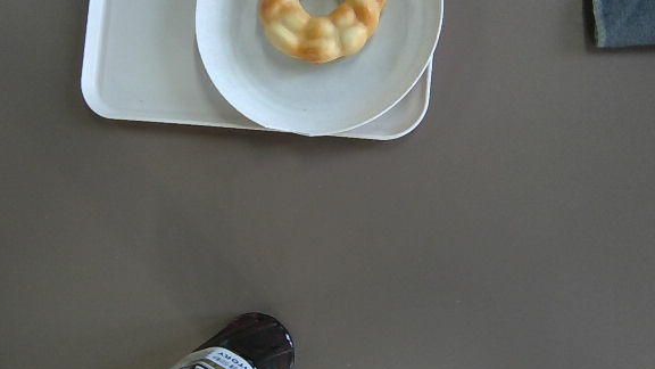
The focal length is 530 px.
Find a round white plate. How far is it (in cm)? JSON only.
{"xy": [383, 62], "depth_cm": 42.7}
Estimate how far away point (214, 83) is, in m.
0.43
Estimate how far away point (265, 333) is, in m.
0.40
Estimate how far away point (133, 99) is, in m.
0.48
